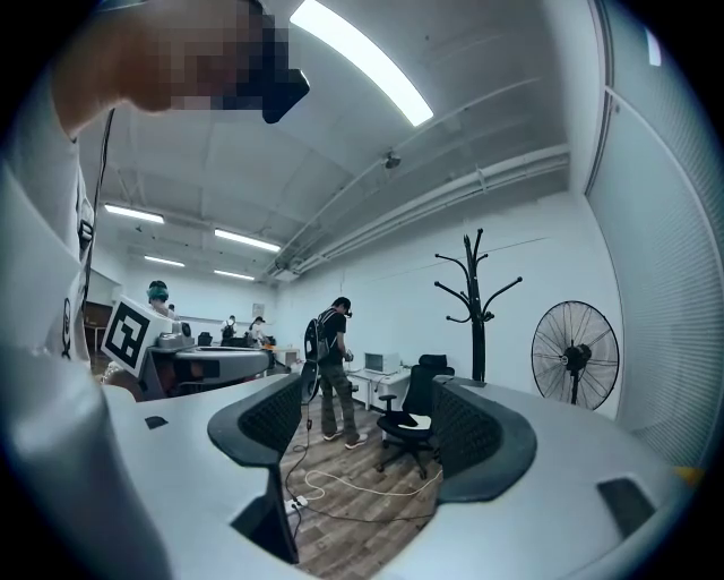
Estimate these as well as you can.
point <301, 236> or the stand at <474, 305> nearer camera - The stand at <474, 305>.
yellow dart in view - No.
